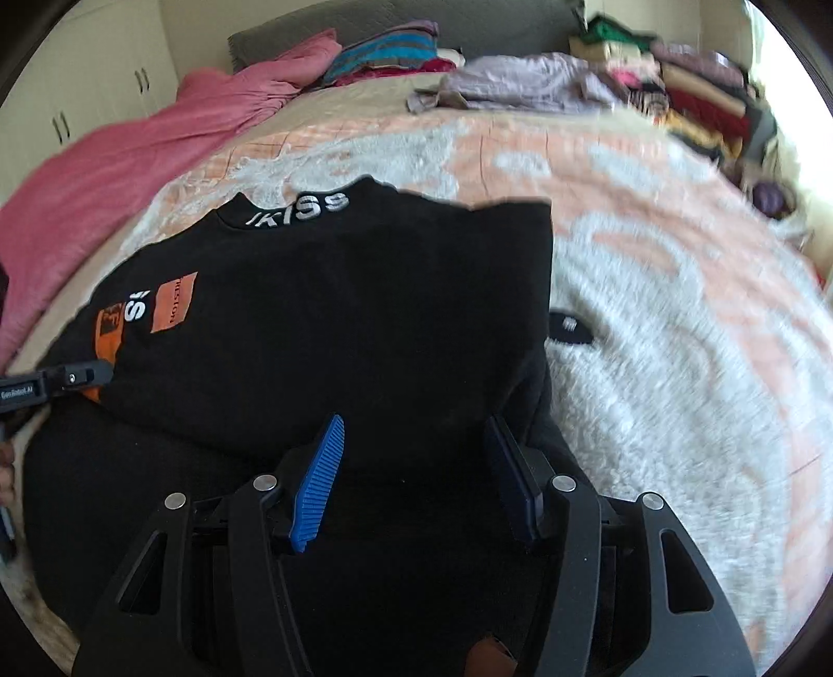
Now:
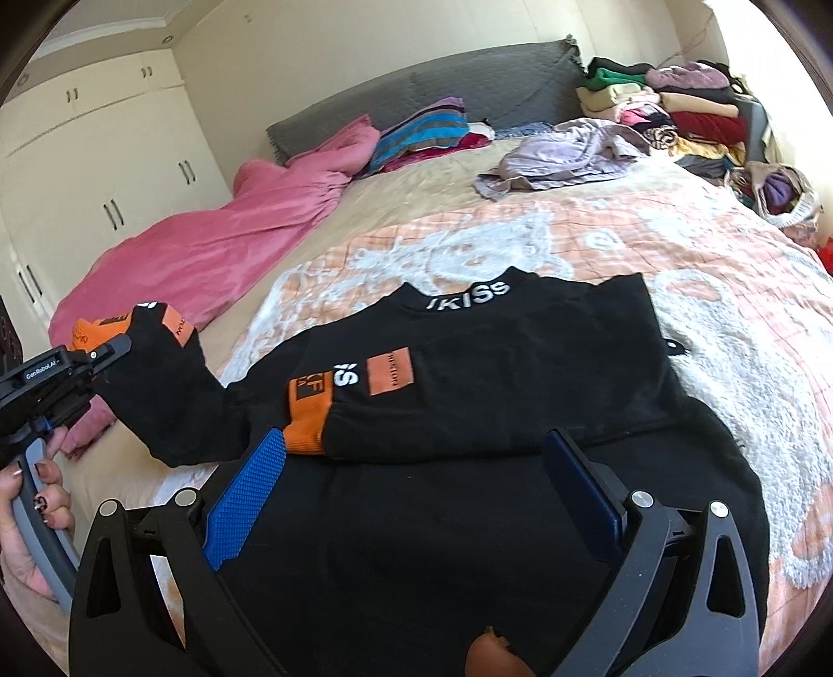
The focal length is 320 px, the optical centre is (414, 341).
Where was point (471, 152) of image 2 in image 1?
[430, 75]
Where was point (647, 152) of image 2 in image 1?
[624, 101]
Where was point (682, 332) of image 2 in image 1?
[598, 306]
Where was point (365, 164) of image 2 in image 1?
[318, 77]
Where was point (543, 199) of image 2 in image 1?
[473, 117]
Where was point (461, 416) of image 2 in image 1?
[191, 377]
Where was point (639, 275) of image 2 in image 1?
[545, 205]
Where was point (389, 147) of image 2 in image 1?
[346, 62]
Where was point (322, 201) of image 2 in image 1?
[253, 110]
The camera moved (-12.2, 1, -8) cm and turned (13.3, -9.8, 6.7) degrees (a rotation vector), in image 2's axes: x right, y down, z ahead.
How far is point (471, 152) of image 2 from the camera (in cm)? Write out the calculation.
Match in image 1: (430, 75)
Lens distortion: too large to triangulate
Depth: about 129.4 cm
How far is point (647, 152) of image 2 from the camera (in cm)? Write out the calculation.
Match in image 1: (624, 101)
Lens distortion: too large to triangulate
Depth: about 55.3 cm
